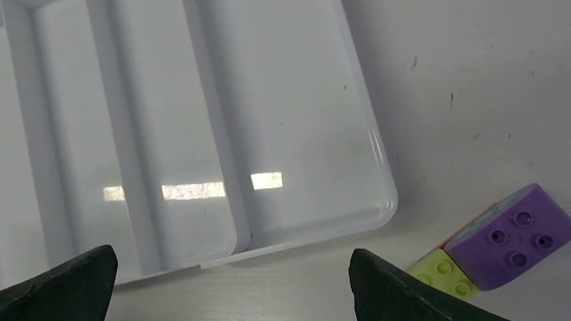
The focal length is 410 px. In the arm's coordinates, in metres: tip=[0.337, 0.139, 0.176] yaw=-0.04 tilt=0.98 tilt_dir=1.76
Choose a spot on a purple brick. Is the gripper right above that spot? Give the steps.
Purple brick: pixel (521, 230)
Going straight down, the gripper lands at: (297, 247)
Error right in the image: about 0.125 m
Error up in the image: about 0.011 m
Image right, in the arm's axes = (cos(yaw), sin(yaw)) = (cos(-0.04), sin(-0.04)) = (0.999, -0.040)
Image up, in the arm's axes = (-sin(yaw), cos(yaw)) = (0.040, 0.999)
Move = error right * image right + error up * image up = 0.125 * (0.999, -0.040) + 0.011 * (0.040, 0.999) = (0.125, 0.006) m
Target = tip + move = (0.337, 0.139) + (0.125, 0.006) = (0.462, 0.145) m
Distance to move = sqrt(0.125^2 + 0.006^2) = 0.125 m
Lined up (within 0.02 m)? 0.125 >= 0.02, so no
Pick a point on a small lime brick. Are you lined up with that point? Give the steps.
Small lime brick: pixel (437, 271)
Going straight down, the gripper lands at: (297, 247)
Error right in the image: about 0.084 m
Error up in the image: about -0.014 m
Image right, in the arm's axes = (cos(yaw), sin(yaw)) = (cos(-0.04), sin(-0.04)) = (0.999, -0.040)
Image up, in the arm's axes = (-sin(yaw), cos(yaw)) = (0.040, 0.999)
Move = error right * image right + error up * image up = 0.084 * (0.999, -0.040) + (-0.014) * (0.040, 0.999) = (0.083, -0.017) m
Target = tip + move = (0.337, 0.139) + (0.083, -0.017) = (0.420, 0.122) m
Distance to move = sqrt(0.083^2 + (-0.017)^2) = 0.085 m
Lined up (within 0.02 m)? 0.085 >= 0.02, so no
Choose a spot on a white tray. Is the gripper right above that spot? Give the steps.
White tray: pixel (168, 110)
Going straight down, the gripper lands at: (297, 247)
Error right in the image: about -0.109 m
Error up in the image: about 0.107 m
Image right, in the arm's axes = (cos(yaw), sin(yaw)) = (cos(-0.04), sin(-0.04)) = (0.999, -0.040)
Image up, in the arm's axes = (-sin(yaw), cos(yaw)) = (0.040, 0.999)
Move = error right * image right + error up * image up = -0.109 * (0.999, -0.040) + 0.107 * (0.040, 0.999) = (-0.105, 0.111) m
Target = tip + move = (0.337, 0.139) + (-0.105, 0.111) = (0.232, 0.250) m
Distance to move = sqrt((-0.105)^2 + 0.111^2) = 0.153 m
Lined up (within 0.02 m)? 0.153 >= 0.02, so no
